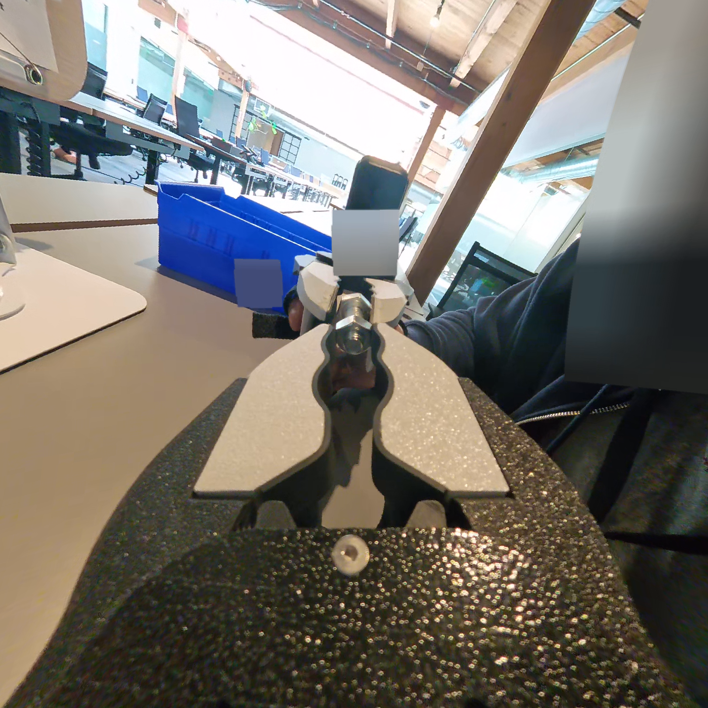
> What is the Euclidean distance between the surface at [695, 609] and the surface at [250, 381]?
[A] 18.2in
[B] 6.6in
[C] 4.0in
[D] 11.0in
[D]
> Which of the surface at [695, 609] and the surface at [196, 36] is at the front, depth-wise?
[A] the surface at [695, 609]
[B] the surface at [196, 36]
[A]
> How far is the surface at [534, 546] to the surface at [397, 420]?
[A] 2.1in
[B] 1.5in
[B]
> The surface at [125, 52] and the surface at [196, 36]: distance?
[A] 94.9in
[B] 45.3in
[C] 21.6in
[B]
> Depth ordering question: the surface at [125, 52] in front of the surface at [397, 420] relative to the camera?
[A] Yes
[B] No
[B]
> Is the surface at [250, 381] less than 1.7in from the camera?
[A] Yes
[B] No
[B]
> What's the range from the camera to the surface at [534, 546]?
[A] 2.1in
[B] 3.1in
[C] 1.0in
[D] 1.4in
[A]
